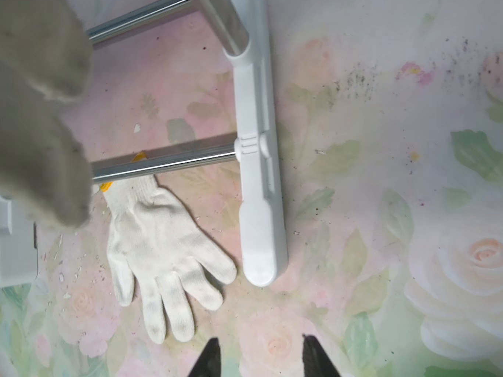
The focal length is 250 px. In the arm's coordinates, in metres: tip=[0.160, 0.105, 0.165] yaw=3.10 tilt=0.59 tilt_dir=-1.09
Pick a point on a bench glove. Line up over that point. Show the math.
Bench glove: pixel (163, 253)
Spot straight below the gripper: (308, 268)
Error right in the image ≈ -0.161 m
Error up in the image ≈ 0.007 m
Image right, in the arm's axes = (cos(yaw), sin(yaw)) = (cos(3.10), sin(3.10)) = (-0.999, 0.042)
Image up, in the arm's axes = (-sin(yaw), cos(yaw)) = (-0.042, -0.999)
Move = error right × image right + error up × image up = -0.161 × (-0.999, 0.042) + 0.007 × (-0.042, -0.999) = (0.161, -0.014) m
Goal = tip + move = (0.160, 0.105) + (0.161, -0.014) = (0.321, 0.091) m
Length of the move = √(0.161² + (-0.014)²) = 0.162 m
Lined up before the move (within 0.02 m)? 0.162 ≥ 0.02, so no
